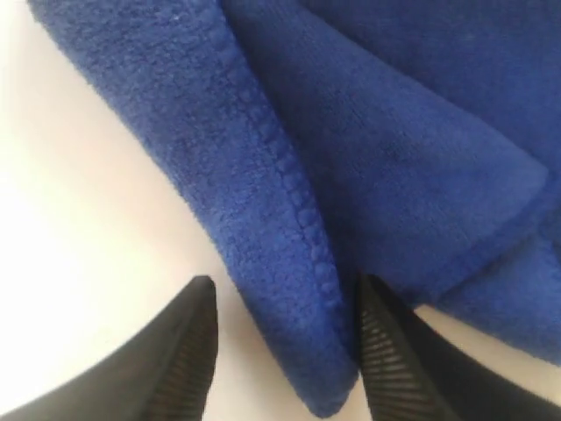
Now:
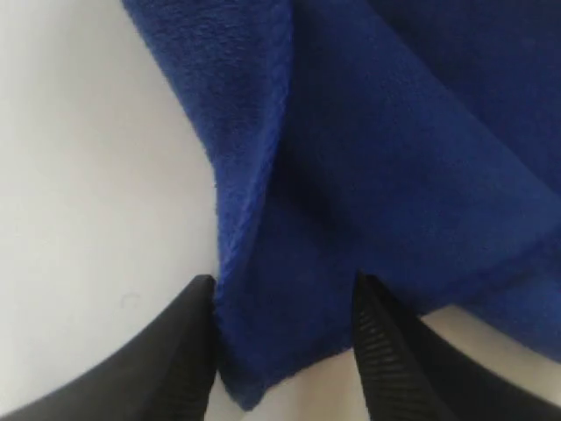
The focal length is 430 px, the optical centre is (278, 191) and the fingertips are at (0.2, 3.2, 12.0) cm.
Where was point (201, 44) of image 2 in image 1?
[133, 68]
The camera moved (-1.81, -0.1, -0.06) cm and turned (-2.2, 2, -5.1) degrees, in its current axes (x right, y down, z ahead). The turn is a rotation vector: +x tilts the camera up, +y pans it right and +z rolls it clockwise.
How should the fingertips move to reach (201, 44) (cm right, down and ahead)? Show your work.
Match in image 1: (133, 68)
Lens distortion: small
Corrected for the turn = (133, 68) rotated by (2.2, -2, 5.1) degrees = (127, 35)
Shift in x = 127 - 201 = -74 px
Pixels from centre = 127 - 278 = -151 px
Depth = (focal length · move right - pixels from centre · move ahead) / shift = (430 · (-1.81) - (-151) · (-0.06)) / (-74) = (-778.3 - 9.06) / (-74) = -787.36 / (-74) = 10.6 cm
Right of the camera = (x - centre x) · depth / focal length = (201 - 278) · 10.6 / 430 = -1.9 cm
Down from the camera = (y - centre y) · depth / focal length = (44 - 191) · 10.6 / 430 = -3.6 cm
Offset = (right, down, depth) - fingertips = (-1.9, -3.6, 10.6) - (0.2, 3.2, 12.0) = (-2.1, -6.8, -1.4) cm
Is that point where the fingertips would close? no
